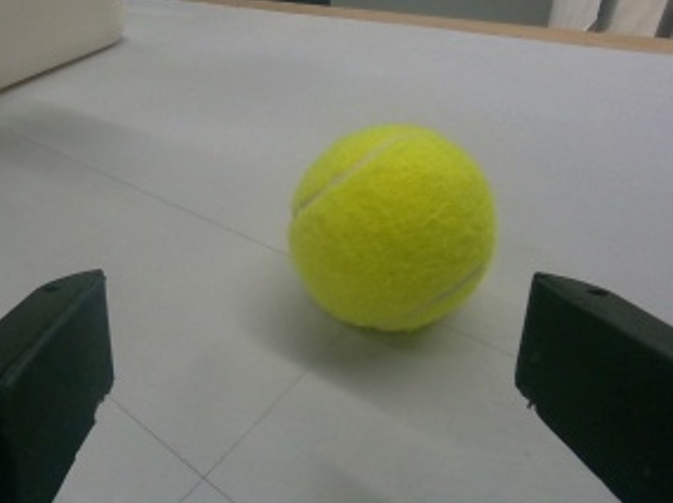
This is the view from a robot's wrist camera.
<question>Tell me the width of the yellow tennis ball at column 393, row 218 in the real world.</question>
<answer>About 6.0 cm</answer>
<question>How far off is the yellow tennis ball at column 393, row 218 from whoever took this picture?</question>
<answer>About 14.2 cm</answer>
